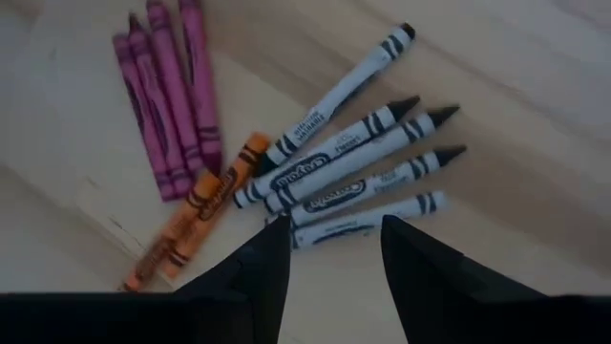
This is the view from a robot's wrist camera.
- With only rightward moves allowed in the camera's view, which of the grey crayon at (418,127) or the orange crayon at (236,176) should be moved to close the gap between them?
- The orange crayon.
- Which way in the image should the orange crayon at (236,176) be dragged so it ends up nearer the grey-white crayon at (383,118), right or left?
- Right.
- Pulling the grey crayon at (418,127) toward the side edge of the photo it's farthest from: left or right?
- Left.
- If the picture were flipped upside down, would the grey-white crayon at (383,118) be above the orange crayon at (236,176)?
- No.
